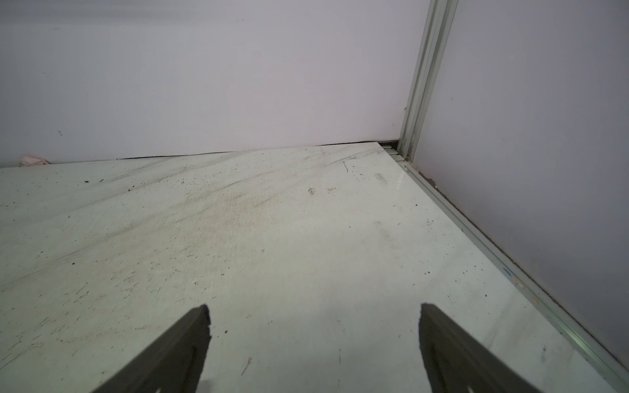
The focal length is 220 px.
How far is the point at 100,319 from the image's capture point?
0.642 feet

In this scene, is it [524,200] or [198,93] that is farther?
[198,93]

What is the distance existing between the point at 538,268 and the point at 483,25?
317 mm

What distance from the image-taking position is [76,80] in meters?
0.342

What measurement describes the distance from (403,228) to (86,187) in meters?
0.483

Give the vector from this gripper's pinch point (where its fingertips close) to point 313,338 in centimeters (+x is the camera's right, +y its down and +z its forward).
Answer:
(0.2, 6.6, 9.3)

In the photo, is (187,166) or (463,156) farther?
(187,166)

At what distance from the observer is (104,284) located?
0.222 meters

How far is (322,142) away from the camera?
483 millimetres

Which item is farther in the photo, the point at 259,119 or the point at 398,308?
the point at 259,119

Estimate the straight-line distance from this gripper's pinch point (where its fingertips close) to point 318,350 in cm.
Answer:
11.2

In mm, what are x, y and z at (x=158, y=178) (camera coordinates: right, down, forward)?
(-255, -21, 372)

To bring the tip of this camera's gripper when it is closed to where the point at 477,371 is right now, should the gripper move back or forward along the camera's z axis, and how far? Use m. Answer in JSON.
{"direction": "back", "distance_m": 0.032}

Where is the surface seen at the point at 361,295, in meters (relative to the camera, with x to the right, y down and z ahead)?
(0.051, 0.096, 0.220)

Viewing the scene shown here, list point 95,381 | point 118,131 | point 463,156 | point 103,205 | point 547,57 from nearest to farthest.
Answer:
1. point 95,381
2. point 547,57
3. point 103,205
4. point 463,156
5. point 118,131

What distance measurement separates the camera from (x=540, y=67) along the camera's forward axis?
25.5cm

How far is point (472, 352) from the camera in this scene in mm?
67

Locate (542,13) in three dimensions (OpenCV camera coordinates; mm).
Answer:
(264, -188, 250)

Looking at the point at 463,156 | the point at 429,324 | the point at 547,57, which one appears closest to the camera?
the point at 429,324

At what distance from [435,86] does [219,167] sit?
0.428m

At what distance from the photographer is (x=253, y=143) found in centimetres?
45.2

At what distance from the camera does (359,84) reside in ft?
1.417

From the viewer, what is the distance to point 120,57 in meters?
0.338

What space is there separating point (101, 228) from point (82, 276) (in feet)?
0.238

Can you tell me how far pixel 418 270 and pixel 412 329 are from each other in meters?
0.065

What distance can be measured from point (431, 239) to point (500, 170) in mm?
139

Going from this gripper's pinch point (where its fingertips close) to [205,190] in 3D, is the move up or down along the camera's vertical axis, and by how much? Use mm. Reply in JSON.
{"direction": "up", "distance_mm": 53}
